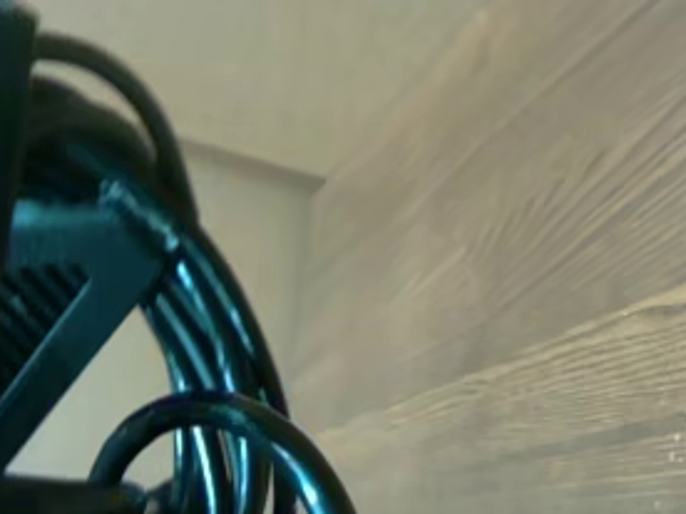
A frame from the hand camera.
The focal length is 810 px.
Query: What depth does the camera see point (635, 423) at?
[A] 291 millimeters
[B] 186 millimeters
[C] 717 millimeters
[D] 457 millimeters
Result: [D] 457 millimeters
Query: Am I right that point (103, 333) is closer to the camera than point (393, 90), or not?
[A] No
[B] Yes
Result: [B] Yes
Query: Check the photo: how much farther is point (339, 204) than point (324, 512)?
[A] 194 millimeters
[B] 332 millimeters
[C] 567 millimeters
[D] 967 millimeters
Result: [D] 967 millimeters
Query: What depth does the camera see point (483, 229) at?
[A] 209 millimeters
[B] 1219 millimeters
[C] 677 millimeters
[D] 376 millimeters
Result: [C] 677 millimeters
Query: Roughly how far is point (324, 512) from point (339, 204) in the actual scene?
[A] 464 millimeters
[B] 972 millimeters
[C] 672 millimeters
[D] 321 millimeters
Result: [B] 972 millimeters
